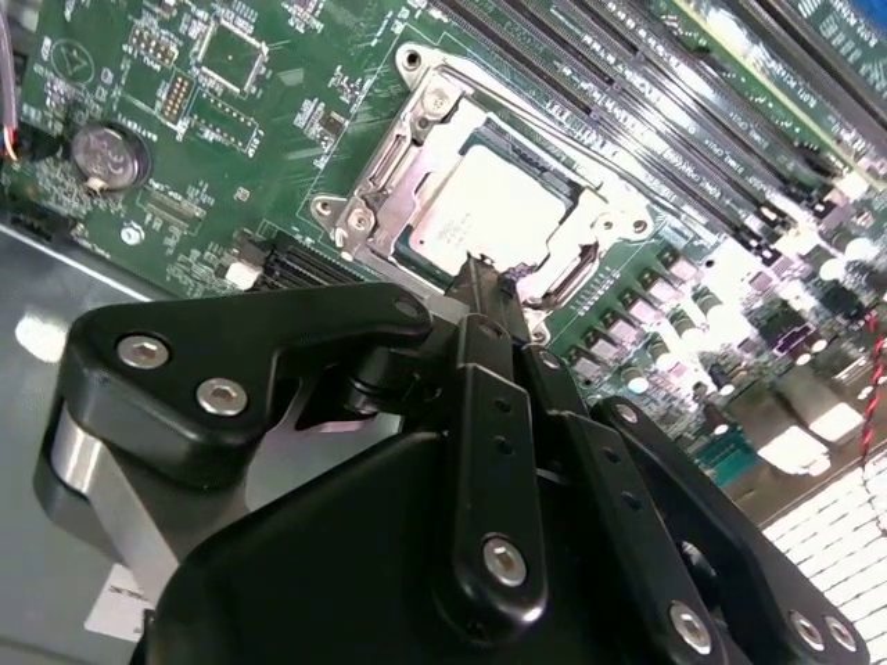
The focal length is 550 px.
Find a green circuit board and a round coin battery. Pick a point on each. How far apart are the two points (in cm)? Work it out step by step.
Green circuit board: pixel (168, 208), depth ≈ 18.9 cm
Round coin battery: pixel (112, 155), depth ≈ 17.3 cm
Offset across the image ≈ 1.7 cm
Depth offset = 18.9 − 17.3 = 1.6 cm
Straight-line distance = √(offset across the image² + depth offset²) = √(1.7² + 1.6²) = 2.3 cm
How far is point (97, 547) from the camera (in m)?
0.080
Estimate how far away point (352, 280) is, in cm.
19.7
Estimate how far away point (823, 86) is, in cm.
16.2
